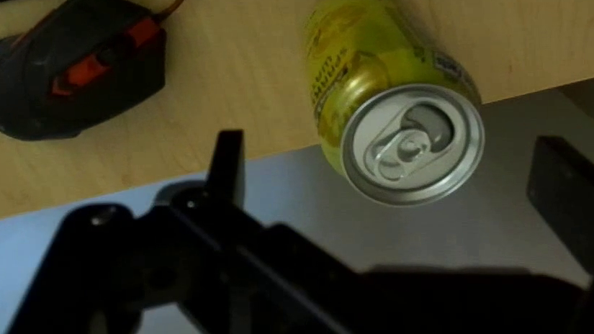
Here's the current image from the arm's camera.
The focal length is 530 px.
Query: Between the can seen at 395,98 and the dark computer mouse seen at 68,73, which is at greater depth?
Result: the dark computer mouse
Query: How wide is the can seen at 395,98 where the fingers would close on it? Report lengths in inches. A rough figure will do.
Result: 2 inches
